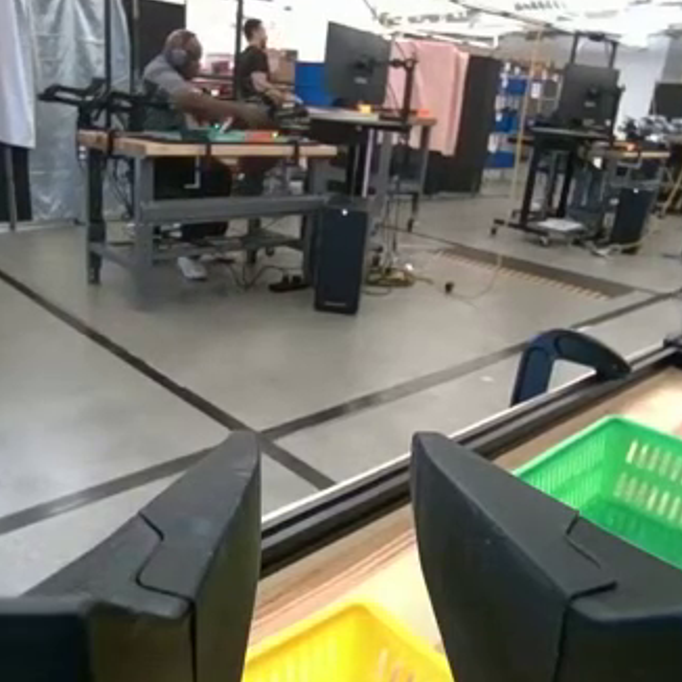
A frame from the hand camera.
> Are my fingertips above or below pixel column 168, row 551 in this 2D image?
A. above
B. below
A.
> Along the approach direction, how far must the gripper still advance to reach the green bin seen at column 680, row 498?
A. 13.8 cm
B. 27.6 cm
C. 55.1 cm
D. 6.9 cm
B.
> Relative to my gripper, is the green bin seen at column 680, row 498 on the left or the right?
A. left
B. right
B.
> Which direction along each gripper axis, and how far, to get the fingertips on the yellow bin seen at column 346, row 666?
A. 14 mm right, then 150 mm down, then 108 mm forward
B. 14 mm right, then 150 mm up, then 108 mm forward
A.
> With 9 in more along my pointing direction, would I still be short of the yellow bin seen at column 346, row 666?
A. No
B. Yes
A.
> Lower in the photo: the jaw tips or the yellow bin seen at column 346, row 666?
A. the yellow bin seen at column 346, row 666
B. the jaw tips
A.
